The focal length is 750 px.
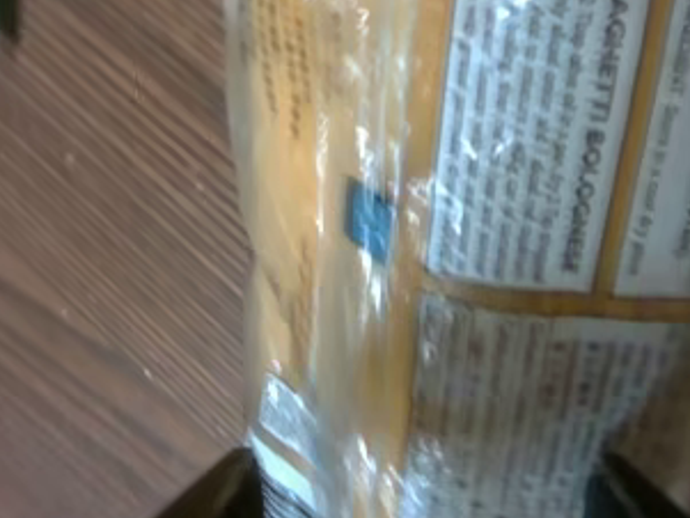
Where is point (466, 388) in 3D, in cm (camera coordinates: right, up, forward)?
(1.5, -1.6, 9.2)

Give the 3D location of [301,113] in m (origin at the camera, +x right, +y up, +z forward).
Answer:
(-0.005, 0.019, 0.097)

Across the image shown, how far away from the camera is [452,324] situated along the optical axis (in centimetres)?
8.8

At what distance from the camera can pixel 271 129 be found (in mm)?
104

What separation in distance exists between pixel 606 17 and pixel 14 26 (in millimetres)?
154

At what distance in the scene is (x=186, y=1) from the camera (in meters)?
0.15

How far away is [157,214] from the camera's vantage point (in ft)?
0.58

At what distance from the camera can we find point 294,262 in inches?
4.24

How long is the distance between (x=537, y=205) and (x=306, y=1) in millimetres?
38

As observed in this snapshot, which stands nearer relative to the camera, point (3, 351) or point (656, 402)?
point (656, 402)

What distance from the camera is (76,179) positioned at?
0.19m

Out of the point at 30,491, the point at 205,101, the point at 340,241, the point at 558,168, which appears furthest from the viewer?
the point at 30,491

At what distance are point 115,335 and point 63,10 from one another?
8.4cm

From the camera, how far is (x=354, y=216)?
94 millimetres

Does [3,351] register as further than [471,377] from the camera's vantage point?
Yes

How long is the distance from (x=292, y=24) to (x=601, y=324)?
53 mm

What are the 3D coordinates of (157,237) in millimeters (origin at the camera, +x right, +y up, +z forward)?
(-43, 5, 179)

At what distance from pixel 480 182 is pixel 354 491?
0.172ft

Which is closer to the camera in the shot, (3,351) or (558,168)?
(558,168)

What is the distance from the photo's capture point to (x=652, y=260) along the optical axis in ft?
0.26

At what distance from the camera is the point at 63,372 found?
0.755ft

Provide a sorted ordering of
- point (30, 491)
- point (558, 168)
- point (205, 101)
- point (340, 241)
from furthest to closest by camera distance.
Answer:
point (30, 491) → point (205, 101) → point (340, 241) → point (558, 168)
